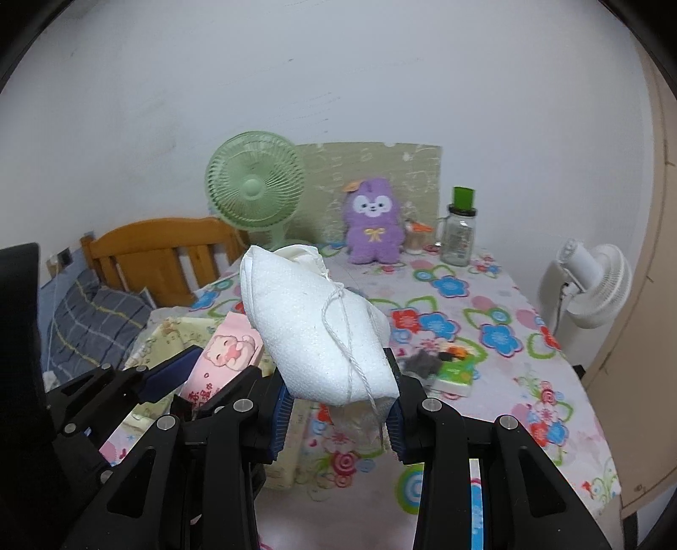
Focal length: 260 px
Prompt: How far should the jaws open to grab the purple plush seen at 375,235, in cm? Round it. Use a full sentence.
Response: Width-wise, the purple plush seen at 375,235 comes in at 12 cm.

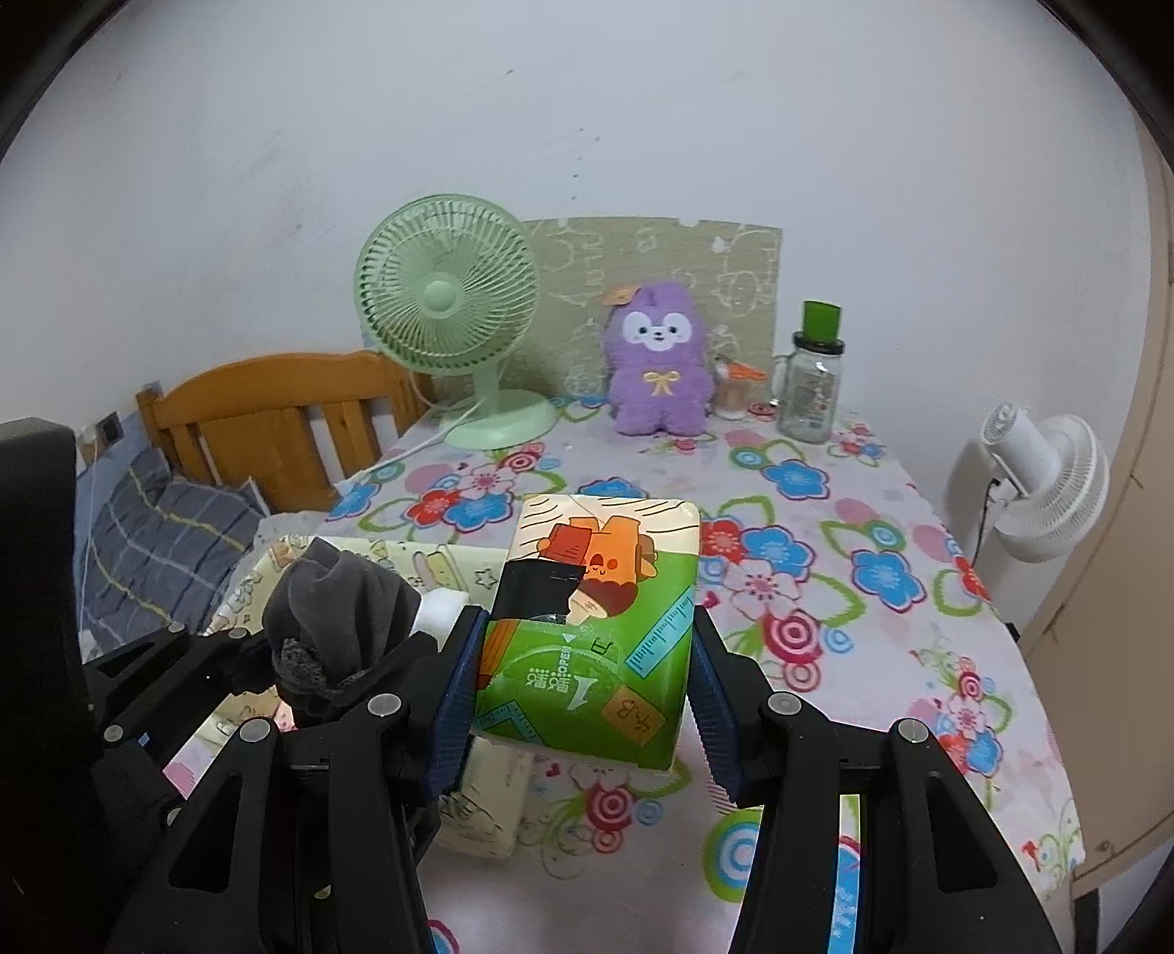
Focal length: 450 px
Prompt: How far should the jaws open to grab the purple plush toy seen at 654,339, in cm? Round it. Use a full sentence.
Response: Width-wise, the purple plush toy seen at 654,339 comes in at 12 cm.

